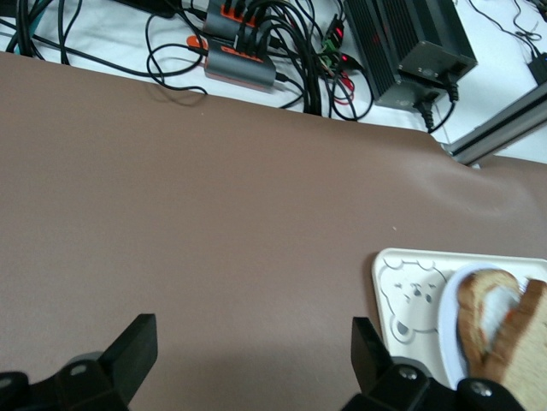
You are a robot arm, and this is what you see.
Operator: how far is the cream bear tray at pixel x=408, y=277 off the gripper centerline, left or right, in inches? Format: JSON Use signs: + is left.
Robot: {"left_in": -7.1}
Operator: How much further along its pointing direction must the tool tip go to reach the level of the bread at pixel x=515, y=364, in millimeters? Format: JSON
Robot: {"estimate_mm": 176}
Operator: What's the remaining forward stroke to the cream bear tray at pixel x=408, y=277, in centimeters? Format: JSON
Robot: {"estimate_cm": 25.7}
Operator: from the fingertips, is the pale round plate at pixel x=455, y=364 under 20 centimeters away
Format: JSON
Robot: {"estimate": false}
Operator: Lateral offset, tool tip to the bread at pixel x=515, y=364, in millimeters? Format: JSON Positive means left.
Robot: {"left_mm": -265}
